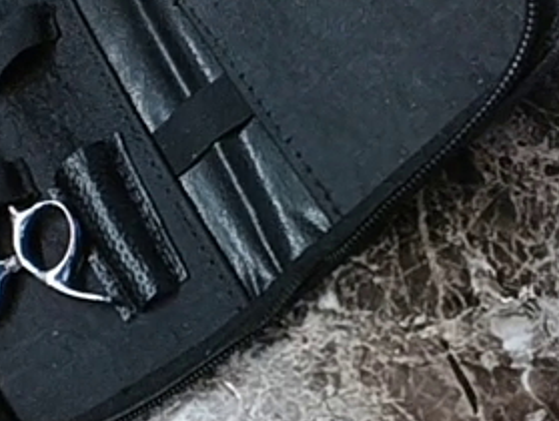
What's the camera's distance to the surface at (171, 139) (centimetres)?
20.5 cm
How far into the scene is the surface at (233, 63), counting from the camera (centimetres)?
20.0 cm
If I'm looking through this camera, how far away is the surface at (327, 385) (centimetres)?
18.3 cm
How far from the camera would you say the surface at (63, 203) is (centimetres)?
20.7 cm
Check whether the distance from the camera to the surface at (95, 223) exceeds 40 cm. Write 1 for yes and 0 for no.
0
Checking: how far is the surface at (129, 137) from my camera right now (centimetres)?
21.1 cm
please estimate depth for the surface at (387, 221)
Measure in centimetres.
19.0 cm
